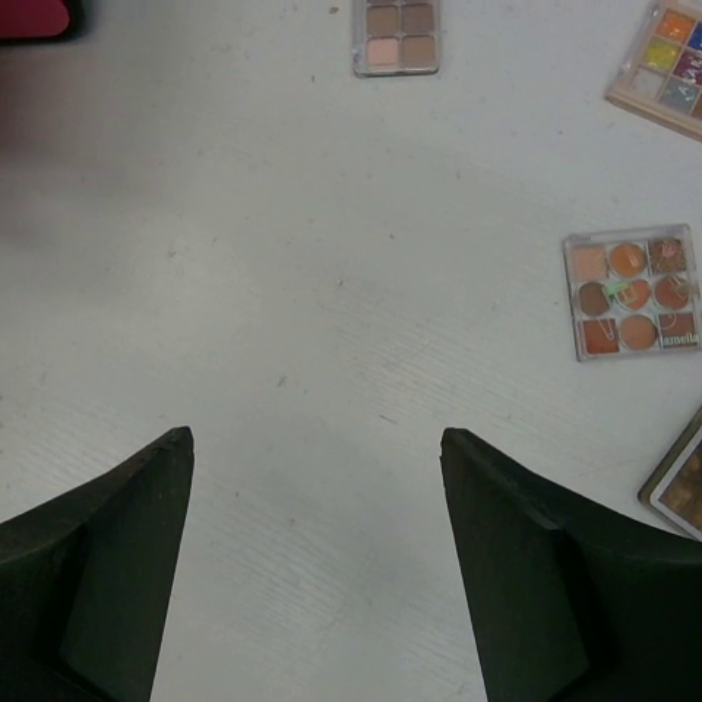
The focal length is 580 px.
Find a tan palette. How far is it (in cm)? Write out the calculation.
Position in the image: (397, 32)
Edges: (354, 38), (439, 38)
Size in the image = 439 - 354 = 85 px
True size ≈ 5.1 cm
Distance from the camera = focal length · true size / size in the image = 580 · 5.1 / 85 = 34.8 cm
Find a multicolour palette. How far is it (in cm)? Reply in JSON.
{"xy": [689, 73], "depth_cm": 32.9}
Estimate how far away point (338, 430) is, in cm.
32.1
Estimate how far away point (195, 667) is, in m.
0.311
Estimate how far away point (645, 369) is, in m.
0.312
